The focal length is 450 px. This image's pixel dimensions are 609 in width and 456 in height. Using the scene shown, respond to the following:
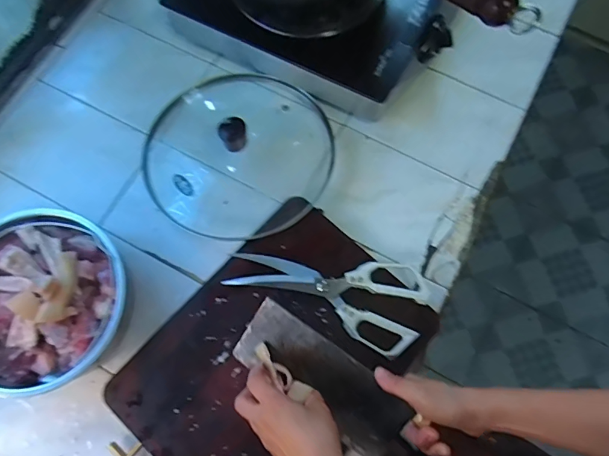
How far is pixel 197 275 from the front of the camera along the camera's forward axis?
0.586 metres

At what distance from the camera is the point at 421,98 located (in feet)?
2.142

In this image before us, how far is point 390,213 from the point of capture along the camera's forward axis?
62.0 centimetres

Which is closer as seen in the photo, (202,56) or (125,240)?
(125,240)

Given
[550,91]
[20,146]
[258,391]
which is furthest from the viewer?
[550,91]

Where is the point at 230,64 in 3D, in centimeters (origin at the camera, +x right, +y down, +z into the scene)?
(-11.3, -25.0, 68.1)

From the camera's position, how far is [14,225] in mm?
530

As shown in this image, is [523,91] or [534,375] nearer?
[523,91]

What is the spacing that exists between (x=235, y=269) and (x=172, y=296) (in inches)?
3.86

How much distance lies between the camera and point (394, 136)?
64.7 cm

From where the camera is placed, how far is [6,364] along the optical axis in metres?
0.517

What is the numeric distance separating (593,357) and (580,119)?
72.9cm

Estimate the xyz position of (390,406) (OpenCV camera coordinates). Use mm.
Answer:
(92, 191, 484)

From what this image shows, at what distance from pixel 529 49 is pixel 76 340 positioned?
743mm

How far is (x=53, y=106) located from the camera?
663mm

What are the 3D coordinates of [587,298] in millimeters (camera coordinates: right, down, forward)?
(790, 197, 1292)

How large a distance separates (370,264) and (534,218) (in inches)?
39.47

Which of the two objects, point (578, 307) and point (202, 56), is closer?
point (202, 56)

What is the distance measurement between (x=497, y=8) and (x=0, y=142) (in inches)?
26.05

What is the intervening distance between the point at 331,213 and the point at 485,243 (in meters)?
0.898

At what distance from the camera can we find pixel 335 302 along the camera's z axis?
0.552 m

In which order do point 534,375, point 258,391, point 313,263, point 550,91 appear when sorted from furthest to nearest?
point 550,91 → point 534,375 → point 313,263 → point 258,391

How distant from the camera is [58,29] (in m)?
0.680
